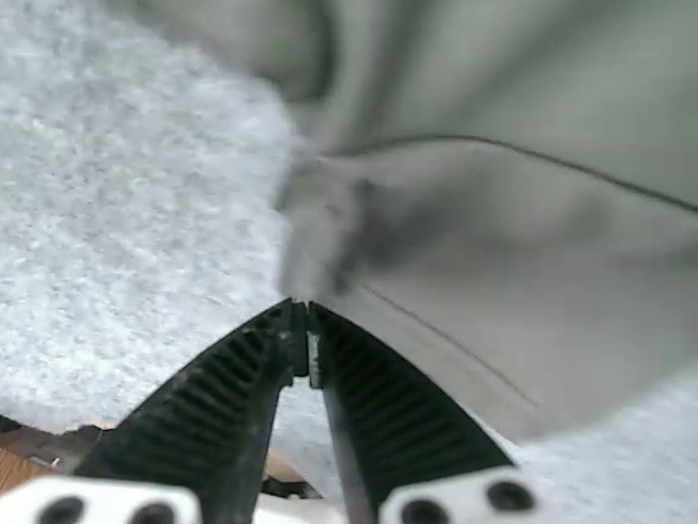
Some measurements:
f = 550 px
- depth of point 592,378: 6.5 inches
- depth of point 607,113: 4.7 inches
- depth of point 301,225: 5.7 inches
